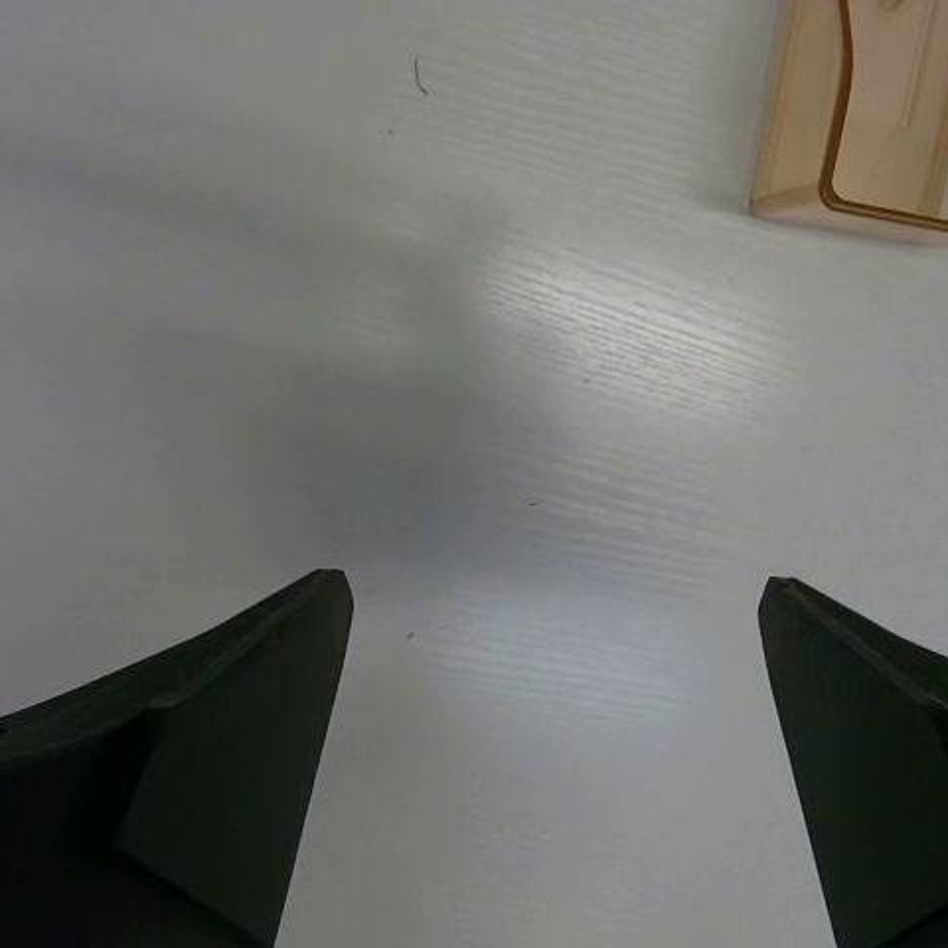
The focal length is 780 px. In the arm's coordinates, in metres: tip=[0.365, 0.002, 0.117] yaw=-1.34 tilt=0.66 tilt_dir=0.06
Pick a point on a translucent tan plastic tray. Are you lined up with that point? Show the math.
Translucent tan plastic tray: at (935, 119)
Where the gripper would land, going straight down: (505, 468)
Error right in the image ≈ 0.152 m
Error up in the image ≈ 0.121 m
Image right, in the arm's axes = (cos(yaw), sin(yaw)) = (cos(-1.34), sin(-1.34)) = (0.229, -0.973)
Image up, in the arm's axes = (-sin(yaw), cos(yaw)) = (0.973, 0.229)
Move = error right × image right + error up × image up = 0.152 × (0.229, -0.973) + 0.121 × (0.973, 0.229) = (0.153, -0.120) m
Target = tip + move = (0.365, 0.002) + (0.153, -0.120) = (0.518, -0.118) m
Length of the move = √(0.153² + (-0.120)²) = 0.194 m
Lined up (within 0.02 m)? 0.194 ≥ 0.02, so no
